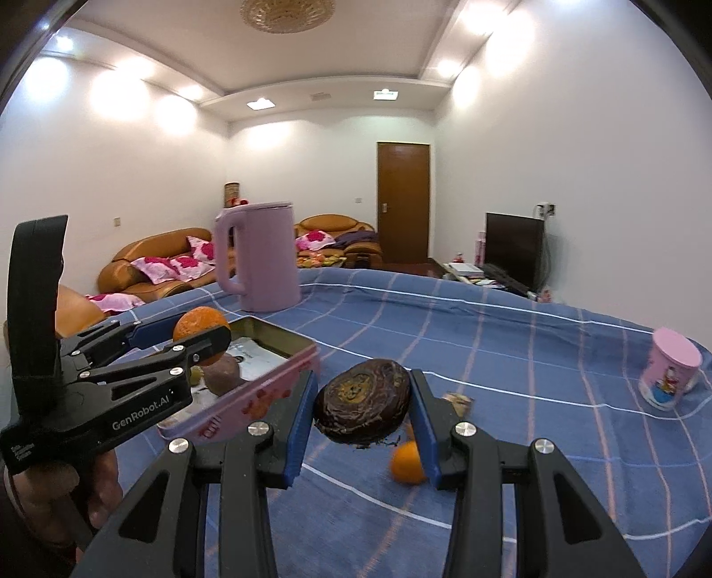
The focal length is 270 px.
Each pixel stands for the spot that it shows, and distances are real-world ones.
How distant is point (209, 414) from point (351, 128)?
4.701m

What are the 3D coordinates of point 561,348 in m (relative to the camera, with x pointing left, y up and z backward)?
(-0.311, -0.066, -0.332)

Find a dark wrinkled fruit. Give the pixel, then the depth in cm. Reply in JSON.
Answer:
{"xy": [362, 402], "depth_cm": 9.8}

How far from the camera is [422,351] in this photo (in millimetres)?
376

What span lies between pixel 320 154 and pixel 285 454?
466.3 centimetres

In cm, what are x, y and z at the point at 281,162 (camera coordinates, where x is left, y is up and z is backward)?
(130.6, 239.6, -397.4)

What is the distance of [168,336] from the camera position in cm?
17.7

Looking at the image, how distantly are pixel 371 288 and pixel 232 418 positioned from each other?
36.7cm

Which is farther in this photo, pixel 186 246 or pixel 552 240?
pixel 186 246

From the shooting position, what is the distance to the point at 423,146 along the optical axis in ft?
12.787

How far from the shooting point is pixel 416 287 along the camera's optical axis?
493mm

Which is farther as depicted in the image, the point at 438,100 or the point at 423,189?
the point at 423,189

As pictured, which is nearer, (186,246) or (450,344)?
(450,344)

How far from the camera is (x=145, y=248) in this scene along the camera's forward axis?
2.075 metres

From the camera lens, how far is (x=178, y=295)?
0.522 m

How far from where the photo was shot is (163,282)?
186.6 centimetres

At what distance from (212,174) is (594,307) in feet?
15.960

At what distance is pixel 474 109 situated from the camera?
7.129ft
